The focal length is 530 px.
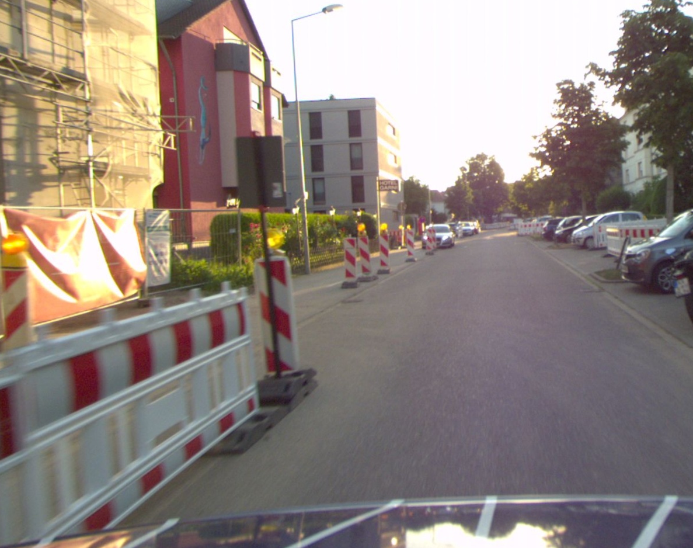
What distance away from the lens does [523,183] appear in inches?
2495

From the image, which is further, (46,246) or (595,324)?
(46,246)

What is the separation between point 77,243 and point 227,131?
1803 cm

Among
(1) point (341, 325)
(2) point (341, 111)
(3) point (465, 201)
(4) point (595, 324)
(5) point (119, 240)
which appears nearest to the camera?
(4) point (595, 324)

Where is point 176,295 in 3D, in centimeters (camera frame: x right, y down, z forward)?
(-357, 44, 1380)

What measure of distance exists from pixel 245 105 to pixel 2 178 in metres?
15.1

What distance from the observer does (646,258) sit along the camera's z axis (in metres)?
8.81

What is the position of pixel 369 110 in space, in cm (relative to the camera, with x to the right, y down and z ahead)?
(248, -1435, 4711)

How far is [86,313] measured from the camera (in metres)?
10.6

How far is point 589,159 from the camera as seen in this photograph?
21.8m

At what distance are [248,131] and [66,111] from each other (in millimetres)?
14426

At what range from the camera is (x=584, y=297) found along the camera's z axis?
394 inches

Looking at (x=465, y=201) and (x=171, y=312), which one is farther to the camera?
(x=465, y=201)

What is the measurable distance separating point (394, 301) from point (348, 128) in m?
38.6

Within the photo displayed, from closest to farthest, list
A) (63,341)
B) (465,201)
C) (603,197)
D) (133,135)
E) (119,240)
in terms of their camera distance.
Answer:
(63,341)
(119,240)
(133,135)
(603,197)
(465,201)

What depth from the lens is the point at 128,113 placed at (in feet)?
50.8

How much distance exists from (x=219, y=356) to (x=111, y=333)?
23.1 feet

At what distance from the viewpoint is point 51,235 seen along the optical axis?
972 cm

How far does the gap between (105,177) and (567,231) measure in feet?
65.0

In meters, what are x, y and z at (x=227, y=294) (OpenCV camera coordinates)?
(-2.49, 0.43, 13.82)

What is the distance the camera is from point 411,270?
62.1ft

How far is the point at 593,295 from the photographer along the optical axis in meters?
10.2

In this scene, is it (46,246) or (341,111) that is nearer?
(46,246)
